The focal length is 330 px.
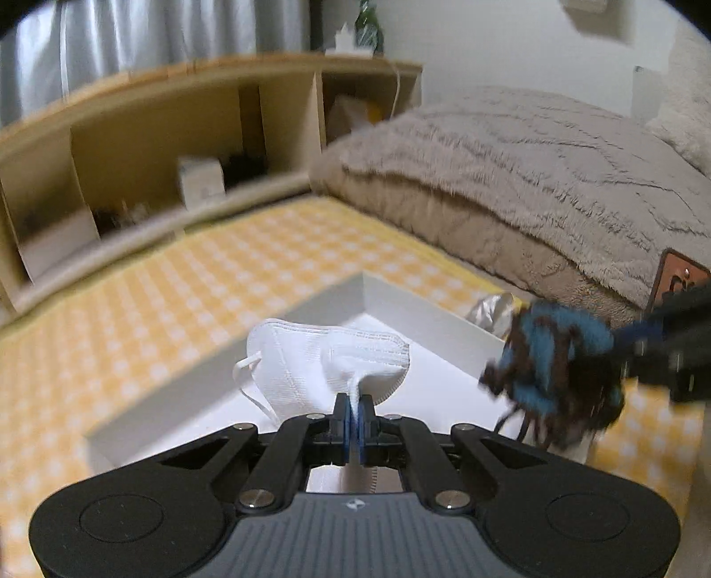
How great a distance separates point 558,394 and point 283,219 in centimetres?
50.7

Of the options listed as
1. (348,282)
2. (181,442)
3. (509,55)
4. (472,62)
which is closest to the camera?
(181,442)

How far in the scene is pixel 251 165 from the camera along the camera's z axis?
722 millimetres

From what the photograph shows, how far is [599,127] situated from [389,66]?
1.715ft

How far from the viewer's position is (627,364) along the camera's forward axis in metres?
0.123

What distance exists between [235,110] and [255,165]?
0.167 m

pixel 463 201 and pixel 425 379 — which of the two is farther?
pixel 463 201

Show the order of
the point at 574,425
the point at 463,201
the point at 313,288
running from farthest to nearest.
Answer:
the point at 463,201 > the point at 313,288 > the point at 574,425

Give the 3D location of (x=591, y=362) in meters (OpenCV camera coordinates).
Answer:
(0.114, 0.020, 0.129)

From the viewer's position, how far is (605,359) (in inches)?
4.95

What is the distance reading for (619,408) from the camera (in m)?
0.129

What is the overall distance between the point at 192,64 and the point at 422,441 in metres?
0.606

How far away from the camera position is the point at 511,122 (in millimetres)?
395

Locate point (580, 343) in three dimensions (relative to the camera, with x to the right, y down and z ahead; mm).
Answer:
(109, 11, 133)

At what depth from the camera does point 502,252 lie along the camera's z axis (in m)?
0.420

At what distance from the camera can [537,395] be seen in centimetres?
14.5

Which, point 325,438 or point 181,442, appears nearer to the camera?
point 325,438

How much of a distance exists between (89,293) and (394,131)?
0.543 m

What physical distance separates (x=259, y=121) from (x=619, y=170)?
810mm

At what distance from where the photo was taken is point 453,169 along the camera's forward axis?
0.418 meters

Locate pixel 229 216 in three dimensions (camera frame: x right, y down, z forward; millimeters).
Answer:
(-238, -199, 581)

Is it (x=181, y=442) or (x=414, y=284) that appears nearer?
(x=181, y=442)

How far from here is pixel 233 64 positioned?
0.418m
